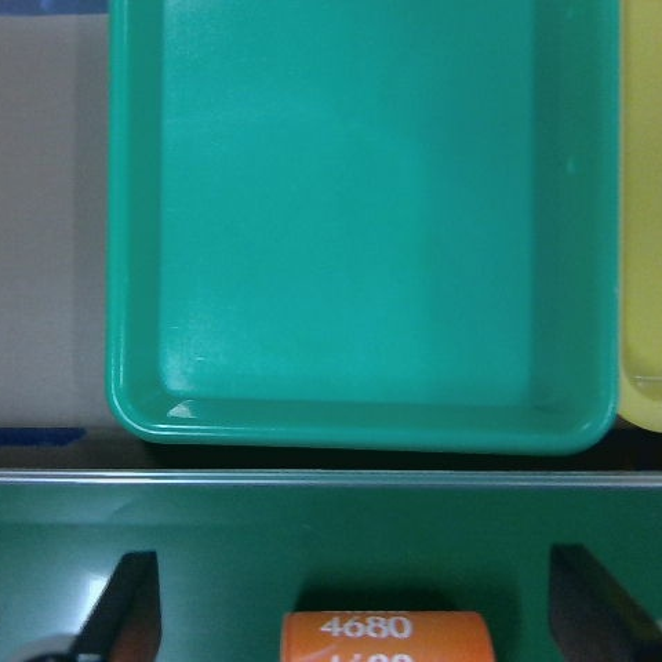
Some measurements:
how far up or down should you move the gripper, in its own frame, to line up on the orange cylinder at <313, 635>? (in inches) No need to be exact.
3 down
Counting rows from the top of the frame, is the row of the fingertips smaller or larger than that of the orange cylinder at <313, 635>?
smaller
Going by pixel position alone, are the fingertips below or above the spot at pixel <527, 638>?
above
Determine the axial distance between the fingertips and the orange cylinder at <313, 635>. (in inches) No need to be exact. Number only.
3
